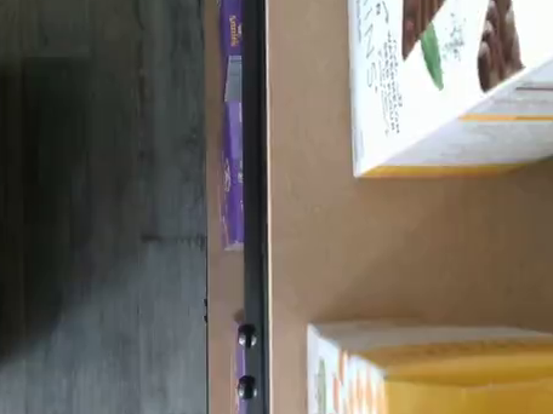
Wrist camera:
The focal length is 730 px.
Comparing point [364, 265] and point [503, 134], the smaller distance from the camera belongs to point [503, 134].
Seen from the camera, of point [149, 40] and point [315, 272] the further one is point [149, 40].
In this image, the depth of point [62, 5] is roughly 98.1 centimeters.
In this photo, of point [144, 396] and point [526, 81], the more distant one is point [144, 396].
